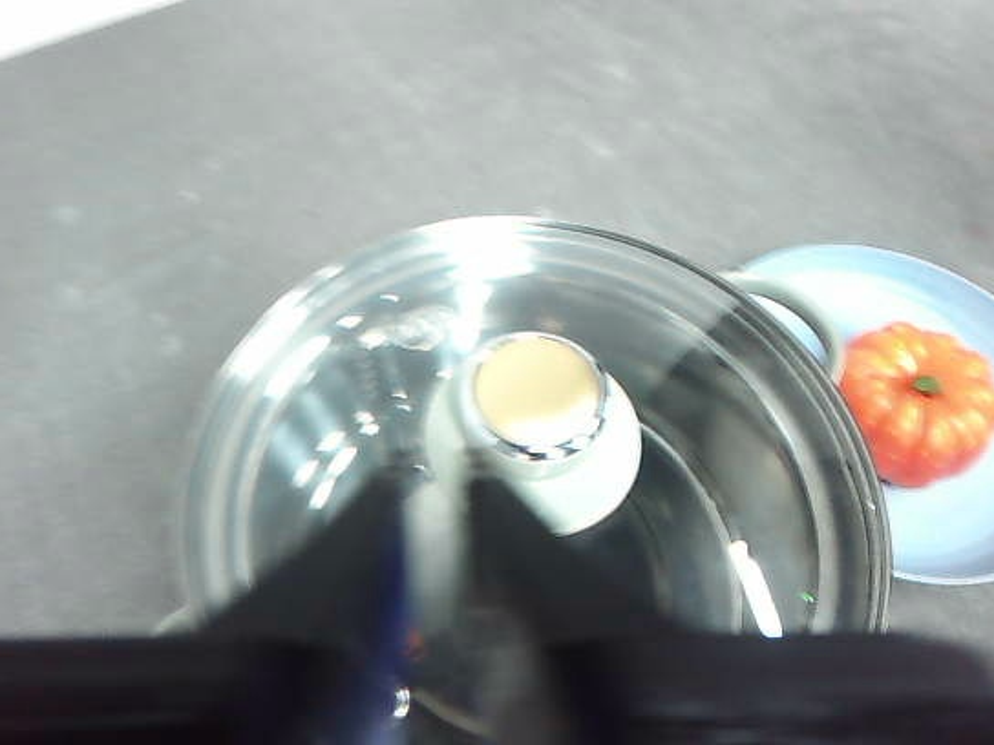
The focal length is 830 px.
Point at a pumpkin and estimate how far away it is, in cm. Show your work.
Location: (921, 398)
Endpoints: (892, 323), (958, 471)
Apparent span = sqrt((958 - 892)^2 + (471 - 323)^2) = 162 px
Actual span ≈ 7.7 cm
Distance = focal length * actual span / apparent span = 830 * 7.7 / 162 = 39.5 cm
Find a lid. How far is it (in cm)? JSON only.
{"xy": [717, 419], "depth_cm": 34.3}
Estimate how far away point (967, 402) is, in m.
0.400
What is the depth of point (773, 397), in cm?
32.5
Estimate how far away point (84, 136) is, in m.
0.617
